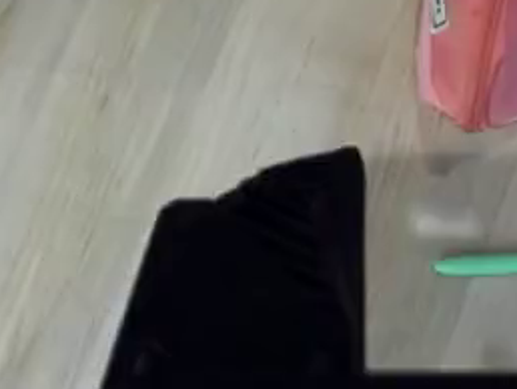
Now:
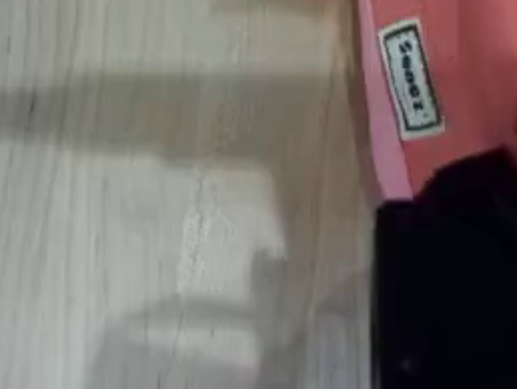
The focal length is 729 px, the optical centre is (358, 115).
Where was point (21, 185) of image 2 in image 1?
[215, 19]
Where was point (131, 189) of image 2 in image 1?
[272, 36]
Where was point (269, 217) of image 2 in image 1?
[346, 73]
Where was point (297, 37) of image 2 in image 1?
out of view
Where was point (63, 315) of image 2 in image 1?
[216, 97]
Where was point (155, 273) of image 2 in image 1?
[272, 88]
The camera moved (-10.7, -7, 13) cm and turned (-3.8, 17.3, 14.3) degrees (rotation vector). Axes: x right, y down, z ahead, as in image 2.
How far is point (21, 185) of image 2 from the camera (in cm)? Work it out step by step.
In image 1: (215, 19)
Lens distortion: small
With the camera's turn undone = (215, 19) rotated by (3.8, -17.3, -14.3) degrees = (-66, 28)
Disparity in y = 28 − 185 = -157 px
Pixels from centre = 28 − 115 = -87 px
Depth = (focal length × move down − pixels from centre × move ahead) ÷ disparity = (729 × (-7) − (-87) × 13) ÷ (-157) = (-5103 − (-1131)) ÷ (-157) = -3972 ÷ (-157) = 25.3 cm
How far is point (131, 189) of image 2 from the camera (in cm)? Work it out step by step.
In image 1: (272, 36)
Lens distortion: small
With the camera's turn undone = (272, 36) rotated by (3.8, -17.3, -14.3) degrees = (8, 33)
Disparity in y = 33 − 189 = -156 px
Pixels from centre = 33 − 115 = -82 px
Depth = (focal length × move down − pixels from centre × move ahead) ÷ disparity = (729 × (-7) − (-82) × 13) ÷ (-156) = (-5103 − (-1066)) ÷ (-156) = -4037 ÷ (-156) = 25.9 cm
